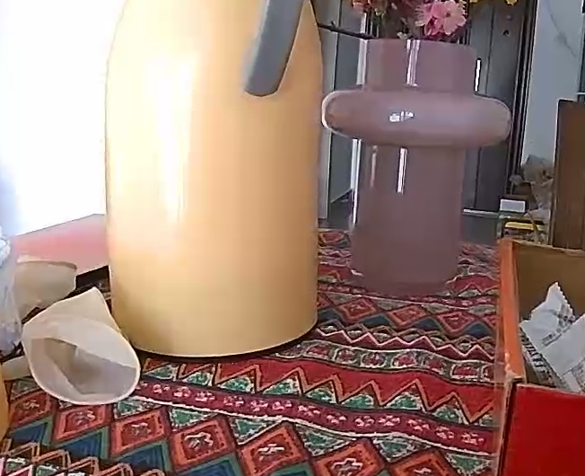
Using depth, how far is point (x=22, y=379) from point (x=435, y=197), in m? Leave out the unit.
0.32
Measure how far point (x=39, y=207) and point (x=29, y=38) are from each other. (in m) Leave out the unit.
0.83
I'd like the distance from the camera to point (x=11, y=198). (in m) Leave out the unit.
3.22
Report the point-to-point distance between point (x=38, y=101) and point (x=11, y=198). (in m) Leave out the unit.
0.51
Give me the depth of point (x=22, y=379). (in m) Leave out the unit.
0.37
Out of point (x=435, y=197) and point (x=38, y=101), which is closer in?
point (x=435, y=197)
